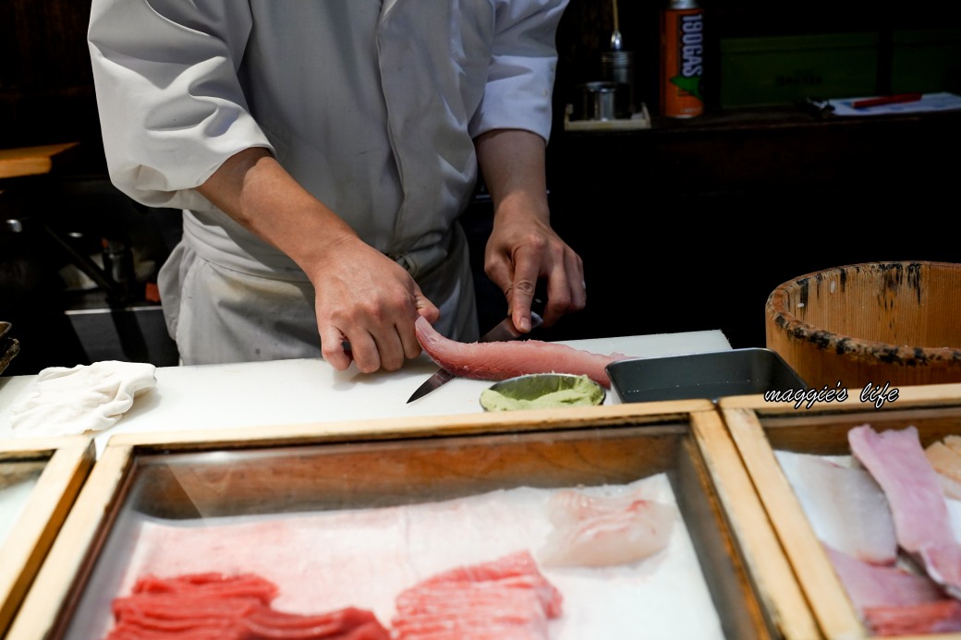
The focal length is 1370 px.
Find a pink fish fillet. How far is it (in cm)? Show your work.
Pixel: (510, 357)
Opposite edges: (422, 346), (624, 357)
Size in pixels = √((624 − 422)² + (357 − 346)²) = 202 px
True size ≈ 18.9 cm
Depth = focal length × true size / size in pixels = 1370 × 18.9 / 202 = 128.2 cm
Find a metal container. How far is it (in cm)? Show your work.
Pixel: (701, 375)
Opposite edges: (611, 380), (796, 373)
Size in pixels = √((796 − 611)² + (380 − 373)²) = 185 px
True size ≈ 15.9 cm
Depth = focal length × true size / size in pixels = 1370 × 15.9 / 185 = 117.7 cm
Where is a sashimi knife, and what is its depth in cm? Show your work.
Pixel: (489, 336)
Opposite edges: (407, 403), (544, 301)
Size in pixels = √((544 − 407)² + (403 − 301)²) = 171 px
True size ≈ 17.4 cm
Depth = focal length × true size / size in pixels = 1370 × 17.4 / 171 = 139.4 cm
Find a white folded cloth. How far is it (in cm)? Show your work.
Pixel: (79, 397)
Opposite edges: (10, 422), (154, 372)
Size in pixels = √((154 − 10)² + (422 − 372)²) = 152 px
True size ≈ 13.8 cm
Depth = focal length × true size / size in pixels = 1370 × 13.8 / 152 = 124.4 cm
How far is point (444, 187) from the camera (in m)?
1.528
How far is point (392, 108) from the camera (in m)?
1.444
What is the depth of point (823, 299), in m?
1.218
